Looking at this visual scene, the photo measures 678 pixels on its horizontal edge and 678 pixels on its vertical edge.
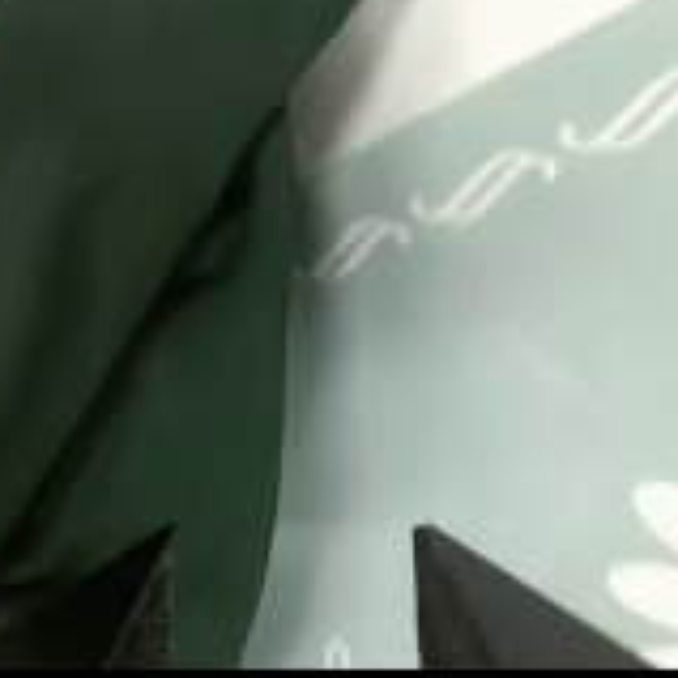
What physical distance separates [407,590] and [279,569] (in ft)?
0.13

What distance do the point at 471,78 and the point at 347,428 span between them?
0.09 metres

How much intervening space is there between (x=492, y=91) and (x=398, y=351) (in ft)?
0.21

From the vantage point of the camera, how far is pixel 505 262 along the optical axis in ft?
0.72

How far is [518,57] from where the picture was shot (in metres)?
0.21

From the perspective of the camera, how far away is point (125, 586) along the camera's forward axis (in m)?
0.16

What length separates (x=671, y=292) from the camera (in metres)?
0.20

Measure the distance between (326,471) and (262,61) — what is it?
10.4 centimetres

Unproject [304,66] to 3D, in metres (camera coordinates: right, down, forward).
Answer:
(-0.008, -0.063, 0.226)

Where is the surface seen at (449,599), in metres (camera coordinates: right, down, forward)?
(0.019, 0.045, 0.167)

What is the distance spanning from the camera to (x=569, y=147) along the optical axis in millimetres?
208

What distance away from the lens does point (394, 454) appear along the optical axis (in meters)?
0.24

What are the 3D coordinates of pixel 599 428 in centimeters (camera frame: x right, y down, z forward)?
(5.7, 2.0, 21.8)

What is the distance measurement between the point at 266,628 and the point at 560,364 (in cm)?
11.9

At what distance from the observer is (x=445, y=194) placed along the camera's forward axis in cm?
22.3

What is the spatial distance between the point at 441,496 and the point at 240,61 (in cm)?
11.5

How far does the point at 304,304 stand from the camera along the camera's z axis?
0.25 meters

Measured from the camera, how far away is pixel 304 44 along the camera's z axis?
8.80 inches
